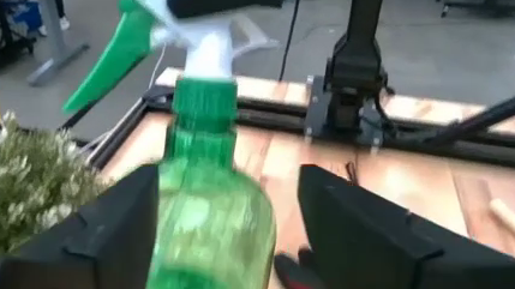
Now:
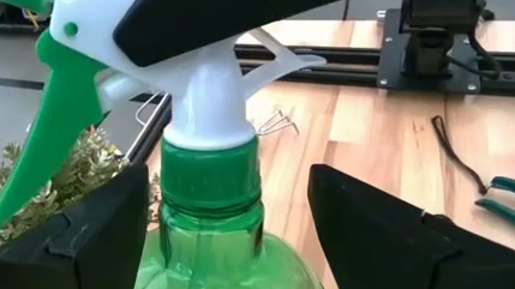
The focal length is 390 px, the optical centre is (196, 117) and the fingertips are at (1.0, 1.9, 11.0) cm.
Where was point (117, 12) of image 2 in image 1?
out of view
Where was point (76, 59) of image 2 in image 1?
[142, 12]
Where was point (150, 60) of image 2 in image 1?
[188, 14]
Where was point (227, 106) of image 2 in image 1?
[222, 58]
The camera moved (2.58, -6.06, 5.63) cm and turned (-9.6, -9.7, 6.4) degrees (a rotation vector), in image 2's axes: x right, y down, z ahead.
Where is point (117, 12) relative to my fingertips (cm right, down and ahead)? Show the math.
In image 1: out of view, so can't triangulate
Depth ≈ 9.8 cm
Right of the camera = (x − centre x) × depth / focal length = (117 − 196) × 9.8 / 390 = -2.0 cm
Down from the camera = (y − centre y) × depth / focal length = (12 − 117) × 9.8 / 390 = -2.6 cm
Offset = (right, down, depth) − fingertips = (-2.0, -2.6, 9.8) − (1.0, 1.9, 11.0) = (-3.0, -4.5, -1.2) cm
Would the fingertips close on that exact spot? no
